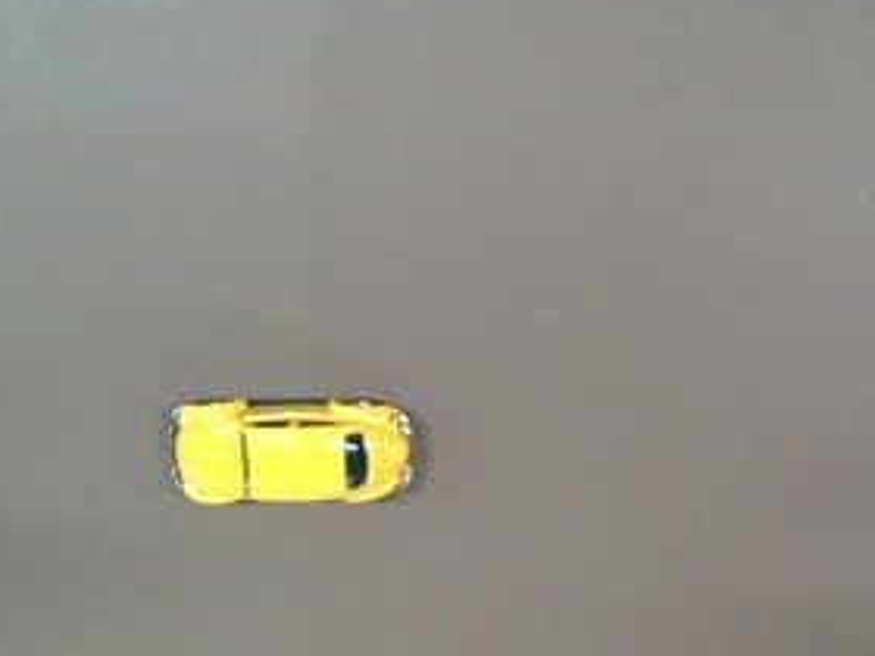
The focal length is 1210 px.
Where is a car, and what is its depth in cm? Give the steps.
Location: (289, 451)
Edge pixels: (173, 452), (414, 452)
Size in pixels = 414 - 173 = 241 px
True size ≈ 10.7 cm
Distance = focal length × true size / size in pixels = 1210 × 10.7 / 241 = 53.7 cm
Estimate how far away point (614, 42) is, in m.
0.525
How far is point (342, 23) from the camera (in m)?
0.523
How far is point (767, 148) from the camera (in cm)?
53.4
